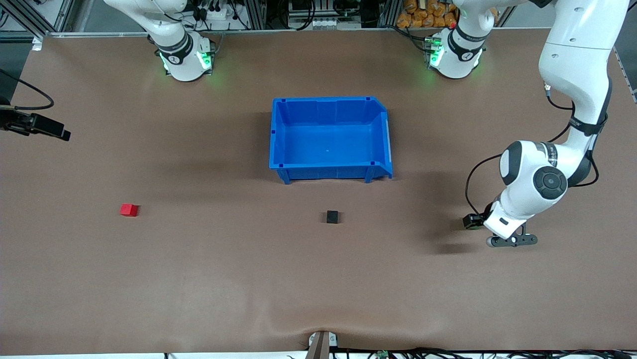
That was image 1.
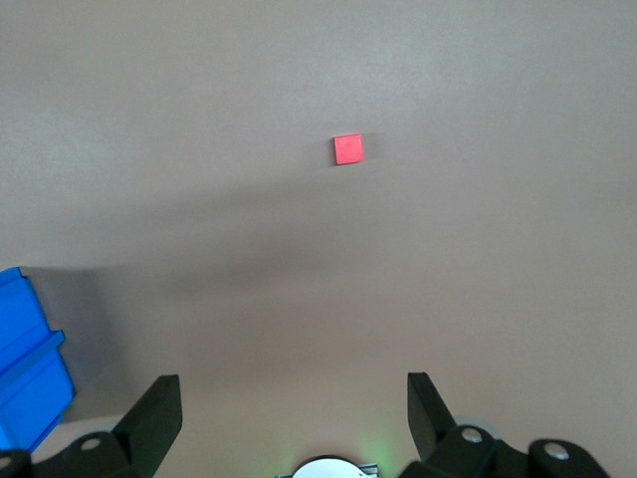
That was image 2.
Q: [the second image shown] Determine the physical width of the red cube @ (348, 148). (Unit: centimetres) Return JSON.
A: {"result_cm": 3.8}
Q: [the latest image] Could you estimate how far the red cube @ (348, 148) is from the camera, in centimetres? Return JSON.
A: {"result_cm": 50.8}
